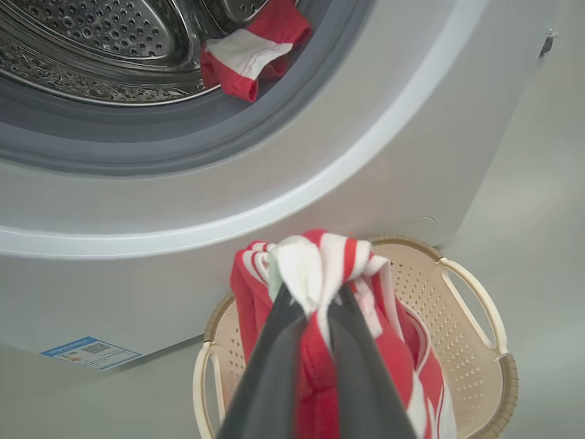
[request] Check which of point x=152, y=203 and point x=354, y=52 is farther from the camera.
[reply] point x=152, y=203
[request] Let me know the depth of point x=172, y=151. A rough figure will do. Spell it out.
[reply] two hundred forty-eight millimetres
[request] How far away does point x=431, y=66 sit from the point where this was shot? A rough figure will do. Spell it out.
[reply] two hundred twenty-seven millimetres
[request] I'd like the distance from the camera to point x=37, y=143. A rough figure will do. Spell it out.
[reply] two hundred sixteen millimetres
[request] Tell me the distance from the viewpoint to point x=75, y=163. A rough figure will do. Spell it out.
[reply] two hundred thirty-one millimetres
